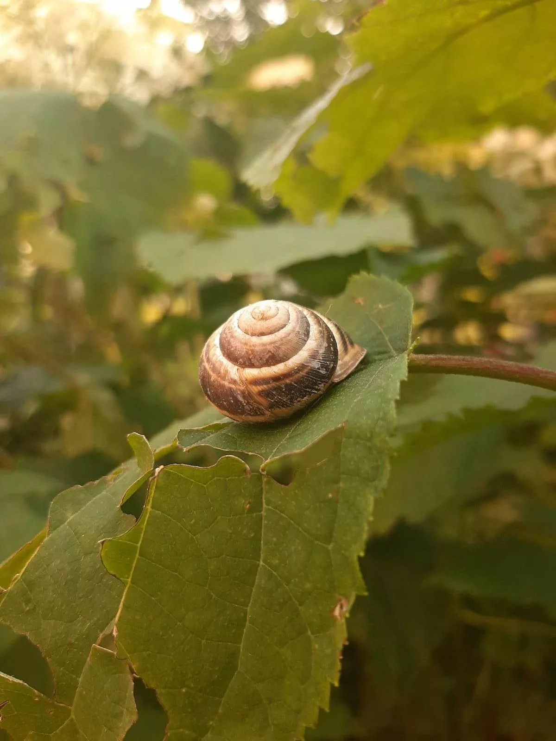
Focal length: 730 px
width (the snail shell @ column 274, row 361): 2.1 centimeters.
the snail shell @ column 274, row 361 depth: 9.9 centimeters.
